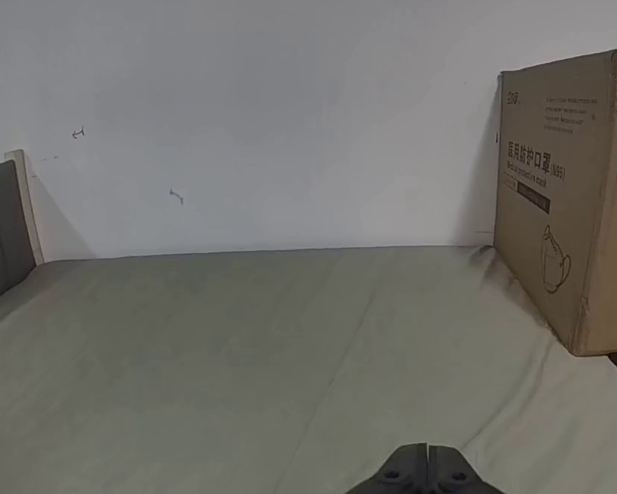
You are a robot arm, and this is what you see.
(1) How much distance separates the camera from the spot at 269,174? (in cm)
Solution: About 119.7 centimetres from the camera.
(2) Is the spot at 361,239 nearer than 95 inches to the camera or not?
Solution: Yep
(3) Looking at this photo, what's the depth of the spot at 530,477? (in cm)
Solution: Approximately 38.1 centimetres.
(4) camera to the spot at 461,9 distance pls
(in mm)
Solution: Roughly 978 millimetres.
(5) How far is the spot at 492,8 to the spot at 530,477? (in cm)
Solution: 111.0 centimetres or so.
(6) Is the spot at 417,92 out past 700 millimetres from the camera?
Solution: Yep
